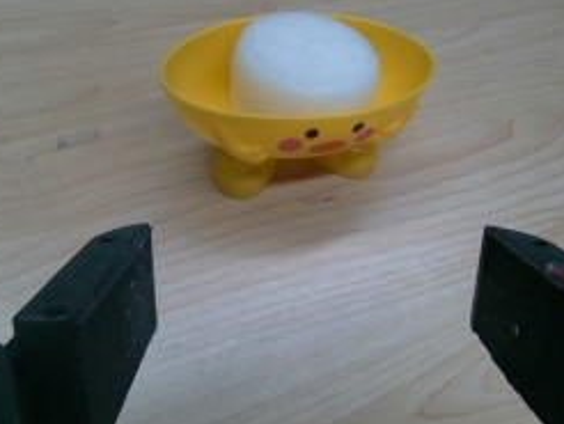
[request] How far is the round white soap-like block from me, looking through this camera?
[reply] 20.6 cm
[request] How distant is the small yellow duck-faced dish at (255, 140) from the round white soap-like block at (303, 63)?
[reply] 3.8 cm
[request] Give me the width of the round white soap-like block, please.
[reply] 6.3 cm
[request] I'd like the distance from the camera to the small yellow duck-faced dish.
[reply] 20.6 cm
